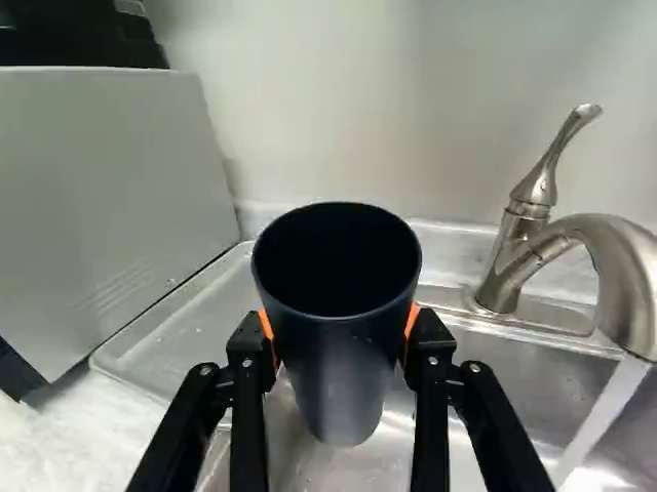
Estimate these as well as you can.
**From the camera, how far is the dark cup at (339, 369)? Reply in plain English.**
Depth: 103mm.

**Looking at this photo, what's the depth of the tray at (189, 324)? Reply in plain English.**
That's 362mm.

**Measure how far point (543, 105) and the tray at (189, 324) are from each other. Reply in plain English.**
~582mm

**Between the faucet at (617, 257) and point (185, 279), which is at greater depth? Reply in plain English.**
The farther one is point (185, 279).

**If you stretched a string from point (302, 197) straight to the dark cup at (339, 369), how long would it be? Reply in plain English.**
Roughly 437mm in a straight line.

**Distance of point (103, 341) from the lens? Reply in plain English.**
Its depth is about 300mm.

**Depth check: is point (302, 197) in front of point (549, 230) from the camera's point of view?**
no

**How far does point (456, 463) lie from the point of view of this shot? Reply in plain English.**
Looks like 221mm.

